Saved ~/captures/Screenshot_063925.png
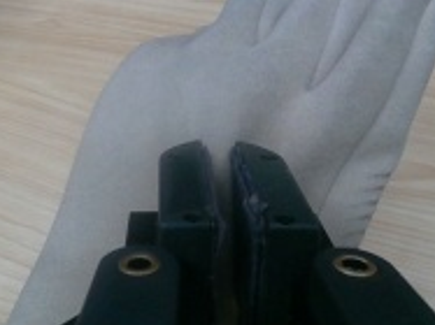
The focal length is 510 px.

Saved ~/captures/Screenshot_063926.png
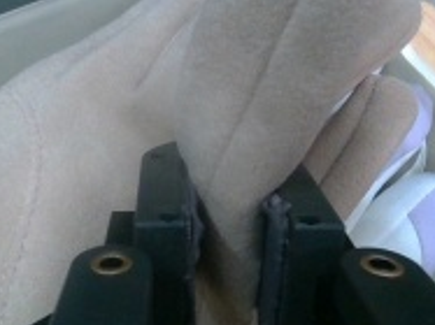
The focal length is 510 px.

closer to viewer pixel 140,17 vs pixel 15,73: pixel 140,17
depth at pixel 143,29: 12.1 cm
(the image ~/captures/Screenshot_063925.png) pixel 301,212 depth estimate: 8.3 cm
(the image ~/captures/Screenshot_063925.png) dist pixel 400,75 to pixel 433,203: 10.6 cm
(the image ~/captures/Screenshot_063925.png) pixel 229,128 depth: 14.6 cm
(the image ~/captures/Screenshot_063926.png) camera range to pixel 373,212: 14.4 cm
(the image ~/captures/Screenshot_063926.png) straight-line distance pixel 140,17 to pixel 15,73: 6.4 cm
